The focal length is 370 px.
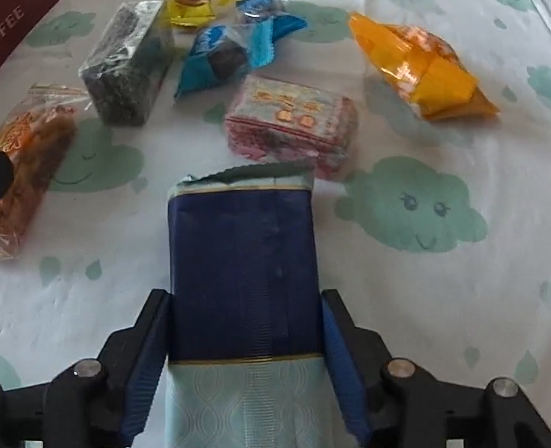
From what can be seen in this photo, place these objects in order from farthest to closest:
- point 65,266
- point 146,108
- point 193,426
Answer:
point 146,108
point 65,266
point 193,426

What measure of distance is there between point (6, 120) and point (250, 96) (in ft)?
0.42

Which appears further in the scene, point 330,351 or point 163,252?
point 163,252

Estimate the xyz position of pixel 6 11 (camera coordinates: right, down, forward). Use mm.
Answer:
(-192, -153, 178)

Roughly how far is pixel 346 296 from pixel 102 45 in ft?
0.50

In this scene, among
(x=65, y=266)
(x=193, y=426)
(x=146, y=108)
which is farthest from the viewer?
(x=146, y=108)

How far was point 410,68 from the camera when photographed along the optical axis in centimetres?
14.7

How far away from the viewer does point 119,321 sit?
12.6 centimetres

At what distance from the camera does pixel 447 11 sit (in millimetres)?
208

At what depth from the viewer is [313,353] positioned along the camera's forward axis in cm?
10.4

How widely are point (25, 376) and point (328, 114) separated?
0.532 feet

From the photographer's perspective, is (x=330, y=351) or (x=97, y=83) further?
(x=97, y=83)

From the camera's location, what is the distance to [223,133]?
16.1cm

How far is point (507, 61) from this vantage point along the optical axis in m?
0.19

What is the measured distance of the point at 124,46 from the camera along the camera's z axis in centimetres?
14.0

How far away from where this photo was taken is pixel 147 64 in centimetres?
15.2

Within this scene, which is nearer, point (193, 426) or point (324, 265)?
point (193, 426)

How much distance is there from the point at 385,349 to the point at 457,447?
68 millimetres

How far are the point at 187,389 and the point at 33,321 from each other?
7.9cm

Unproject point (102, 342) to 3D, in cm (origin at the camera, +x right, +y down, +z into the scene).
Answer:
(-6.4, 4.6, 12.2)

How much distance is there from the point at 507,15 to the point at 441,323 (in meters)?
0.25

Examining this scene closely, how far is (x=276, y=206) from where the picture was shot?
121mm

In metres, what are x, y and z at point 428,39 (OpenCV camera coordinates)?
(0.073, -0.083, 0.143)
